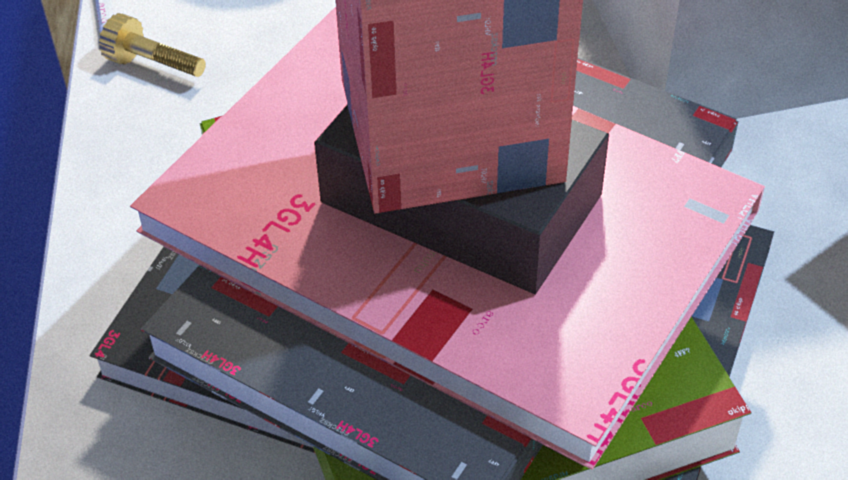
- Which object has the greater depth, the bolt near (132,43) or the book near (438,303)?
[A] the book
[B] the bolt
- [B]
- Estimate the distance from the camera to the surface at (461,400).
[A] 482 mm
[B] 757 mm
[C] 1872 mm
[D] 1191 mm
- [A]
- Length of the straight line joining the surface at (335,108) and the book near (438,303)?
[A] 526 mm
[B] 182 mm
[C] 107 mm
[D] 310 mm
- [C]
